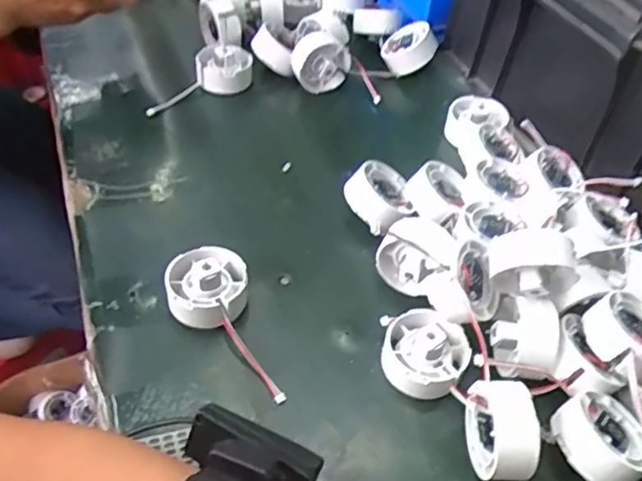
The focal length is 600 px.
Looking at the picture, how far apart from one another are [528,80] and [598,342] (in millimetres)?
279

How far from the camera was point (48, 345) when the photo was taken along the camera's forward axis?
3.339ft

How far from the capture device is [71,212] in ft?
1.58

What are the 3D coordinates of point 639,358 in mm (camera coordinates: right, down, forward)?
(191, 71, 361)

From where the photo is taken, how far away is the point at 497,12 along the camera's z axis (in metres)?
0.57

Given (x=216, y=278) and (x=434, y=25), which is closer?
(x=216, y=278)

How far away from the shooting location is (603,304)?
38.4cm

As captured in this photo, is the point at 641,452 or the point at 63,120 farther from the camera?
the point at 63,120

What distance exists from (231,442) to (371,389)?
117mm

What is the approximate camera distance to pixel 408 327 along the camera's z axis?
411 mm

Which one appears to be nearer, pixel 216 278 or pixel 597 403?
pixel 597 403

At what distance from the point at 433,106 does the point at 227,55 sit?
0.22m

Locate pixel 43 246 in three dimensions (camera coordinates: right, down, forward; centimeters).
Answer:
(-37.2, 0.8, 80.4)

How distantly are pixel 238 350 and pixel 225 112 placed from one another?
0.29 m

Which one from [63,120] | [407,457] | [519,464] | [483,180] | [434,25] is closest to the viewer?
[519,464]

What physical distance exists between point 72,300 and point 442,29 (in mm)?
575

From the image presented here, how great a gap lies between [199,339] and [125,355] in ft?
0.16

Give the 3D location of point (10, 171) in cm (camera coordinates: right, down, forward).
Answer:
(-46.3, -10.2, 89.4)

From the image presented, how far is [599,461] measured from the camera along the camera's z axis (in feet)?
1.10

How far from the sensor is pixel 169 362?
0.40 meters

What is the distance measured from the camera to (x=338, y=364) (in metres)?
0.41

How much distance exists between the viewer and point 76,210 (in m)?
0.49

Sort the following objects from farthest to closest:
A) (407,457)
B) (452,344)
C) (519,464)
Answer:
(452,344) → (407,457) → (519,464)
